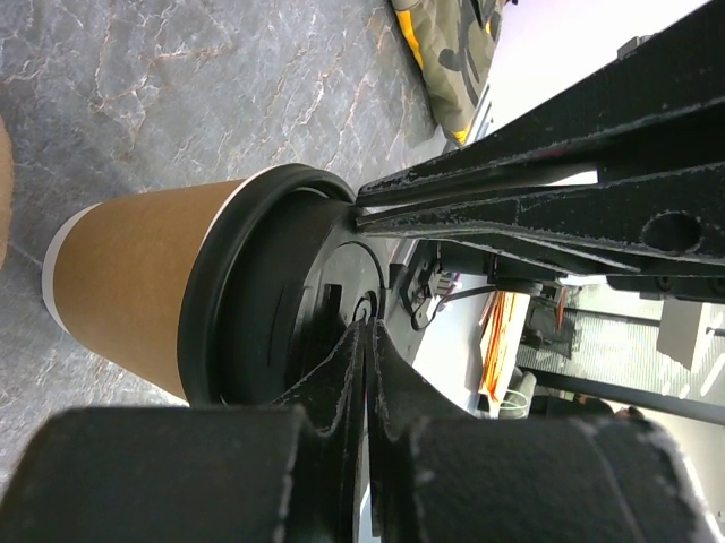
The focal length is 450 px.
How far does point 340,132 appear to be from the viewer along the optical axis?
1.062ft

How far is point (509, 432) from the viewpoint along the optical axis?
0.033m

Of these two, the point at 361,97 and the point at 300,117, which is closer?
the point at 300,117

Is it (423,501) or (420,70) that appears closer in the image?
(423,501)

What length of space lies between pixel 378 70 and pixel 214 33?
0.179 m

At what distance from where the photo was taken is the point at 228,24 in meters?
0.220

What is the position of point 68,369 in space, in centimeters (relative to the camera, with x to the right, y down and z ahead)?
(-11.7, 3.7, 17.1)

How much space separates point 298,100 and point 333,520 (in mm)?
262

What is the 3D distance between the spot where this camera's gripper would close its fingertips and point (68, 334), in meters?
0.116

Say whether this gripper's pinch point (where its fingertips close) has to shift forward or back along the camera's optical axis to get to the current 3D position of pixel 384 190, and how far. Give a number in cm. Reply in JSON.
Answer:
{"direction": "back", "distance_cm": 2.3}

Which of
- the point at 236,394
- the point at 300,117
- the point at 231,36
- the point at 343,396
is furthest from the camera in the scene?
the point at 300,117

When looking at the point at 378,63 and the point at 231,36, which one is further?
the point at 378,63

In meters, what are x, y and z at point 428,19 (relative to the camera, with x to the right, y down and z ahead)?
(0.050, -0.213, 0.370)

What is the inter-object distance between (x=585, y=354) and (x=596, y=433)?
14.937 feet

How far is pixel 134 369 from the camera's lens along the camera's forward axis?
0.440 ft

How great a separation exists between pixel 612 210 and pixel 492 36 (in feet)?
1.614

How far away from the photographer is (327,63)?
11.82 inches

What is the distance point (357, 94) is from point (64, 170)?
228mm

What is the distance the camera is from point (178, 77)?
7.83 inches

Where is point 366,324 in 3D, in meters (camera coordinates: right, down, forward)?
(-0.001, 0.016, 0.141)

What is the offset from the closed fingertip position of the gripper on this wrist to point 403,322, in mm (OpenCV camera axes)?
(38, 33, 315)

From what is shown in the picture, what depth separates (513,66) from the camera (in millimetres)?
650

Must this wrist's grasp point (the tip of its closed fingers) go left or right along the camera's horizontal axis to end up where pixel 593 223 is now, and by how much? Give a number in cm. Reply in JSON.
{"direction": "right", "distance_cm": 4.9}

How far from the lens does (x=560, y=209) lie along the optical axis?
0.097 metres

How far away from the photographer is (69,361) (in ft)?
0.561

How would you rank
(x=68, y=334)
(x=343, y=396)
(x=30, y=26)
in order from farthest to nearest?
(x=68, y=334) > (x=30, y=26) > (x=343, y=396)

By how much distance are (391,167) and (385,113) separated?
4.8cm
